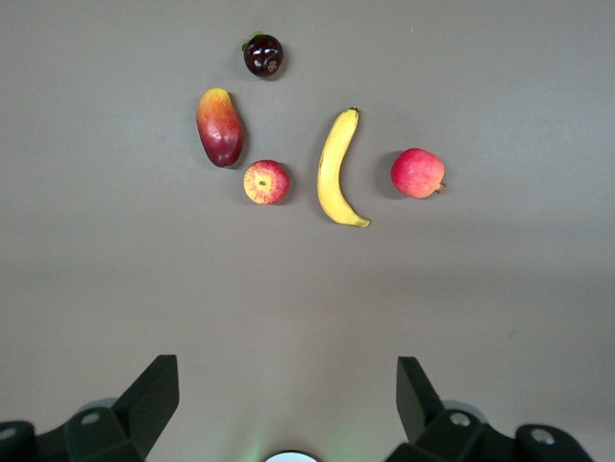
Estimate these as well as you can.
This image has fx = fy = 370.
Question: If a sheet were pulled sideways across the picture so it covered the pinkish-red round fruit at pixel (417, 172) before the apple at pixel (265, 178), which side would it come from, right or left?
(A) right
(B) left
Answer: A

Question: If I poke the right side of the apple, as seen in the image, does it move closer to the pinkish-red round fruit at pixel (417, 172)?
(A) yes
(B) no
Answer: B

